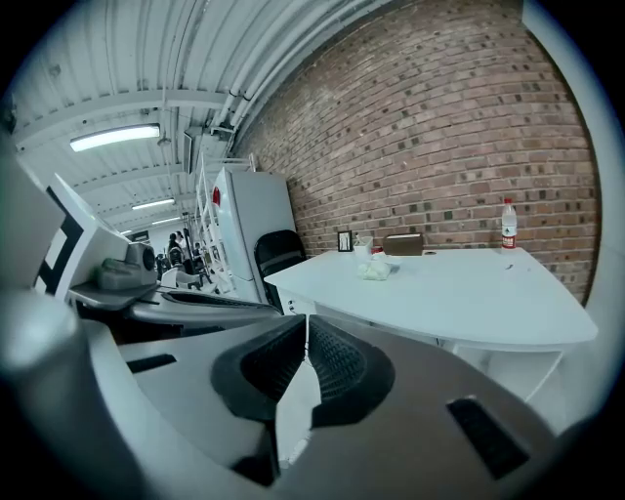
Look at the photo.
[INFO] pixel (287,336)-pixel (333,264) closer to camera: pixel (287,336)
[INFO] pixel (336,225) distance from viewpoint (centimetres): 109
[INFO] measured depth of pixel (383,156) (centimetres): 73
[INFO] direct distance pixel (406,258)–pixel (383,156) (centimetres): 58
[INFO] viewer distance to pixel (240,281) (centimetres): 119
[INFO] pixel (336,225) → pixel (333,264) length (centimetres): 37
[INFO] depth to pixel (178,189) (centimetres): 338
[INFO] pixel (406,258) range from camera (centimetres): 64
